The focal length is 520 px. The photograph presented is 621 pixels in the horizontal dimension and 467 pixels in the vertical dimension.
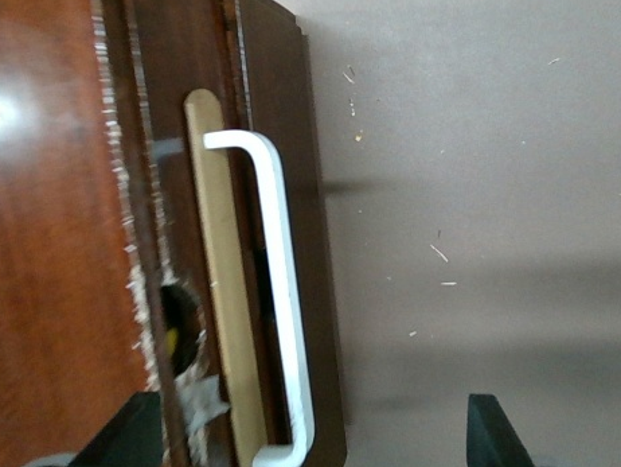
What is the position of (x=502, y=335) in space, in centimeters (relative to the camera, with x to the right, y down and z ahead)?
(13.6, 7.2, 36.3)

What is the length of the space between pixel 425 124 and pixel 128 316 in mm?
239

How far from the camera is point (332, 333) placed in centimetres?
38.8

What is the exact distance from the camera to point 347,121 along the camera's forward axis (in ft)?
1.23

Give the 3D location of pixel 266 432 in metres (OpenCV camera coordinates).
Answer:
(-0.021, 0.097, 0.260)

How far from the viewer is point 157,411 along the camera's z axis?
15.6 centimetres

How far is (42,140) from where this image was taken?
0.672 ft

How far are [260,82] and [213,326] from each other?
136mm

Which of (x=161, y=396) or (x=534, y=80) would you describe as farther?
(x=534, y=80)

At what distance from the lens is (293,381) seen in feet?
0.80

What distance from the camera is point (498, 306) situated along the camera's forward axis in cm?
36.1

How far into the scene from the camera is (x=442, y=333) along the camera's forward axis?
37.7cm

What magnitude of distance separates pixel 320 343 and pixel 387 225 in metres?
0.10

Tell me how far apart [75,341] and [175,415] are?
0.05 m

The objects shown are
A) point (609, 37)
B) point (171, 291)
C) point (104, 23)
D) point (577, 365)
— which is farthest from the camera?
point (577, 365)

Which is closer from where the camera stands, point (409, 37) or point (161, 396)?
point (161, 396)

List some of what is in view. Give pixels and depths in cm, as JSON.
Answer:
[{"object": "box", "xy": [8, 218], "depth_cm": 21.7}, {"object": "handle", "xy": [280, 285], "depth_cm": 23.6}]

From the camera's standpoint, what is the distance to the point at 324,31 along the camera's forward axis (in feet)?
1.21
